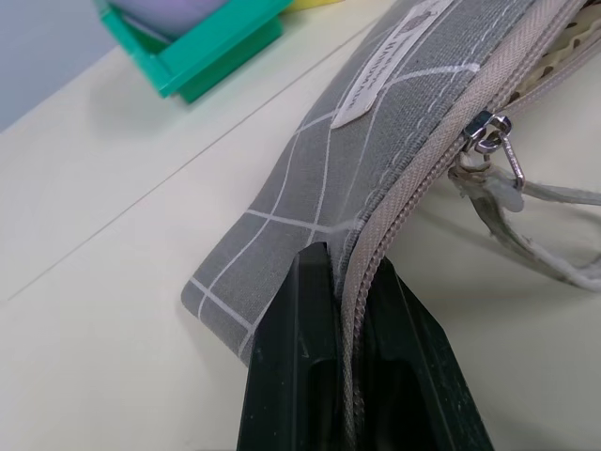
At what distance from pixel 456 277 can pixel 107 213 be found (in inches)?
10.05

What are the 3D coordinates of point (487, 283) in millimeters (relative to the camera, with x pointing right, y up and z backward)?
(64, -20, -126)

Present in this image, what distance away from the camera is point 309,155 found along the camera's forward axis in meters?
0.143

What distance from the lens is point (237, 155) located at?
0.255 metres

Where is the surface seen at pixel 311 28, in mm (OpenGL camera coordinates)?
(9, 165, -311)

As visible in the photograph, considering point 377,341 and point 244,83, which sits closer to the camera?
point 377,341

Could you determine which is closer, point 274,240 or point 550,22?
point 550,22

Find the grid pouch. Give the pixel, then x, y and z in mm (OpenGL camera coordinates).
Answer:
(310, 178), at (3, 17, -136)

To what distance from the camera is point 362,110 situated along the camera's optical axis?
0.367 ft

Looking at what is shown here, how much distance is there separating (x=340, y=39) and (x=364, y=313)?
0.878 feet

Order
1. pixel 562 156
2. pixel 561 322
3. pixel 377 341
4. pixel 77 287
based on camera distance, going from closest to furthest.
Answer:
pixel 377 341, pixel 561 322, pixel 562 156, pixel 77 287

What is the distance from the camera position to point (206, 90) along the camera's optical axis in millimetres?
323

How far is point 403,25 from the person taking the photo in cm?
11.8

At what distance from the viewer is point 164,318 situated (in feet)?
0.608

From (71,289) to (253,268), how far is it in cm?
17.4

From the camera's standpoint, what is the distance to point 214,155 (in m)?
0.268

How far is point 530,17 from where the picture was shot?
0.073 m

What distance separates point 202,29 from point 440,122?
0.864 ft
